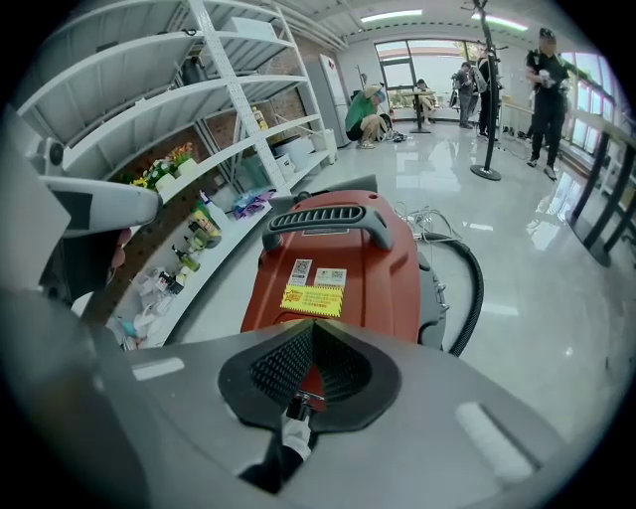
Operator: If I'm looking through this camera, how far away is the spot at pixel 437,148? [m]
Robot: 1.29 metres
Operator: the depth at the spot at pixel 305,167? [m]
Robot: 1.24 metres
Operator: Estimate how far from the lens the spot at pixel 322,169 is. [m]
Robot: 1.61 metres
